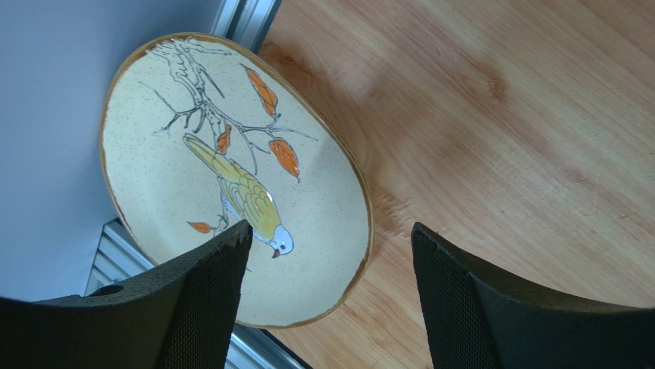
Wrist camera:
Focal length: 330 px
(1) Determine how far the end effector tips are from the cream oval bird-painted plate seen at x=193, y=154. Use a full sentence.
Solution: From the fingertips, the distance to the cream oval bird-painted plate comes to 12.6cm.
